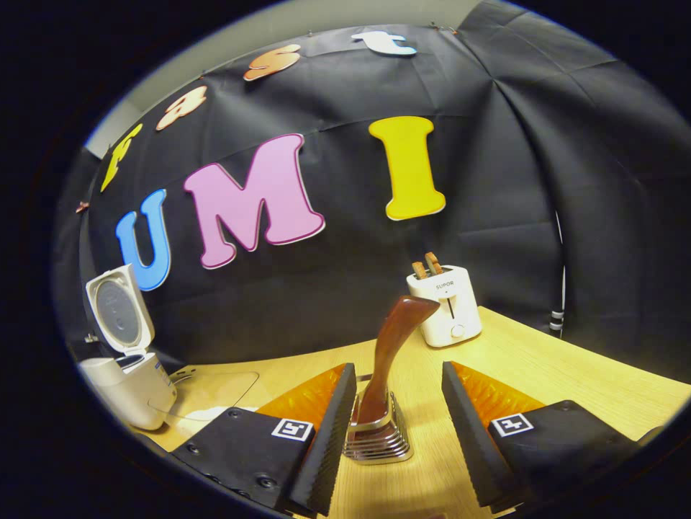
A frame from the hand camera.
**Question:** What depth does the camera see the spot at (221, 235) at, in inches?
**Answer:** approximately 22.1 inches

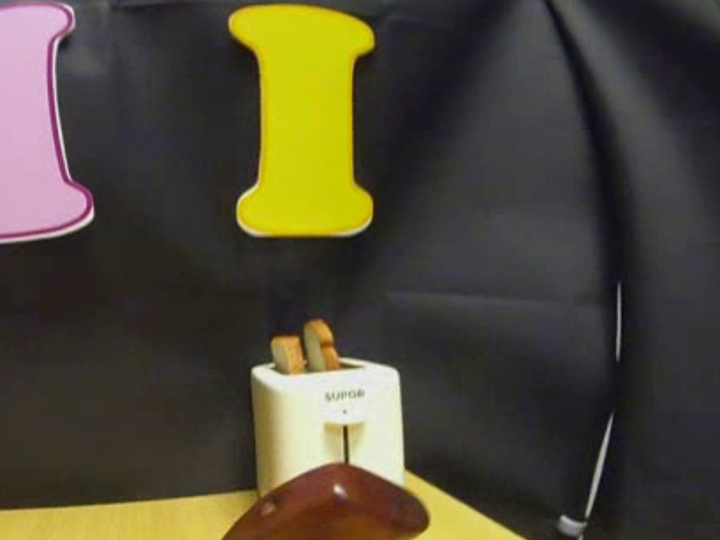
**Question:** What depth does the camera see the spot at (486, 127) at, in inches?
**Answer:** approximately 28.1 inches

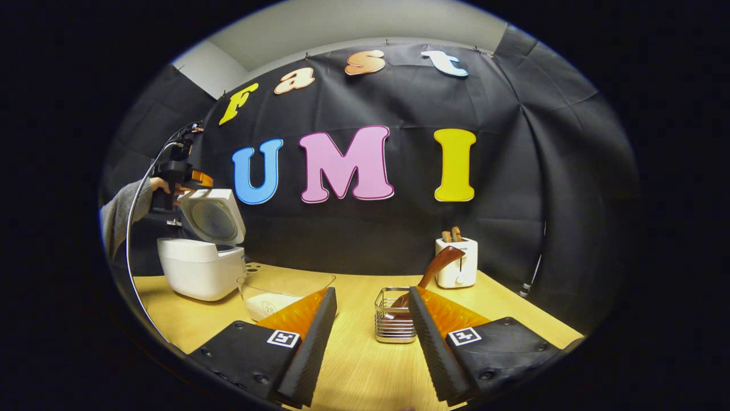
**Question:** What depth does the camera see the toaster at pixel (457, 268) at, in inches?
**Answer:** approximately 19.4 inches

